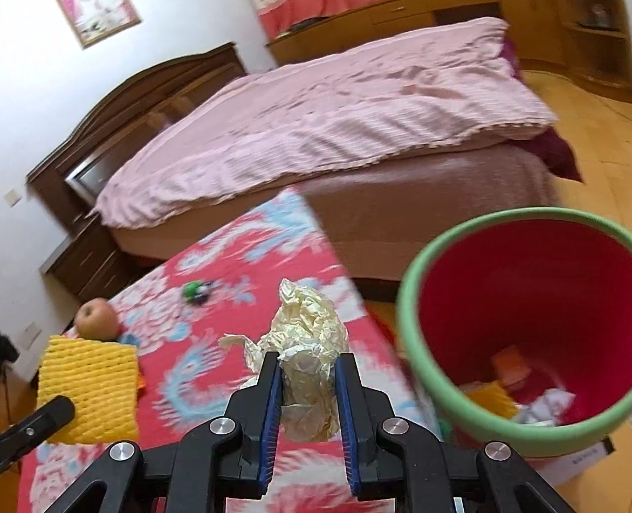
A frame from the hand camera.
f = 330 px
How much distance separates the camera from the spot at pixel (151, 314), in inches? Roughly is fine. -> about 16 in
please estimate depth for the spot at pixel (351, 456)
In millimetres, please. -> about 67 mm
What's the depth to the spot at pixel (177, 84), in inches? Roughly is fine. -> about 85 in
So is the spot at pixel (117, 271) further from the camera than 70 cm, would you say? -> yes
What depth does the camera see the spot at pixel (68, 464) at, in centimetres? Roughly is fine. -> about 26 cm
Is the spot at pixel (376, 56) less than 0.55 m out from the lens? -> no
